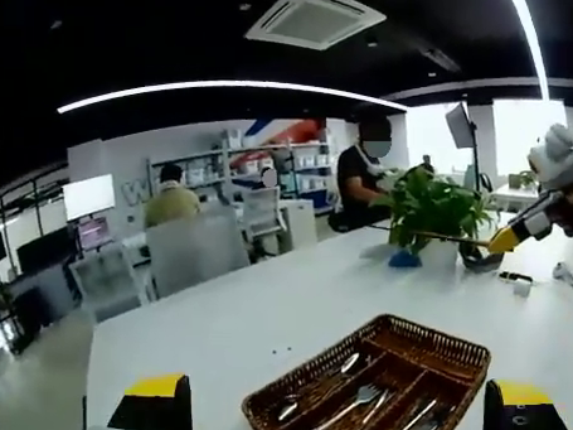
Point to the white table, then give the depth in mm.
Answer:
[238,317], 701 mm

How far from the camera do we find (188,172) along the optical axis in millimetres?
4473

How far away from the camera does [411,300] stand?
24.28 inches

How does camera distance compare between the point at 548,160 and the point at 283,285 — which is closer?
the point at 548,160

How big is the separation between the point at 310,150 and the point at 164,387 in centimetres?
559.5

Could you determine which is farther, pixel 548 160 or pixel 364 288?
pixel 364 288

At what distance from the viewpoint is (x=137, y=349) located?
1.918 ft

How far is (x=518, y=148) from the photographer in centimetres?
336.7

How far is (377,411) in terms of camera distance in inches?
11.83

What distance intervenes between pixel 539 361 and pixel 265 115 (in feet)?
17.205

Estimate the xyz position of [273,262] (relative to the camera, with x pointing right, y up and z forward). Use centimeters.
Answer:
(-5.5, -20.1, 111.8)

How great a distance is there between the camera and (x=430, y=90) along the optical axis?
4.135m

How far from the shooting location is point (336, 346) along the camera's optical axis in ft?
1.428

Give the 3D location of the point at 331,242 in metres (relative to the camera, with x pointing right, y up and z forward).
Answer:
(0.221, -0.135, 1.280)

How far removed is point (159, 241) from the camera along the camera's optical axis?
1.124 metres

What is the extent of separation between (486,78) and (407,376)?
4990mm

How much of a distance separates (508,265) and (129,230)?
488.5 cm

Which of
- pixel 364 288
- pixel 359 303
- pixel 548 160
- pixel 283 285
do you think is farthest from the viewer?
pixel 283 285
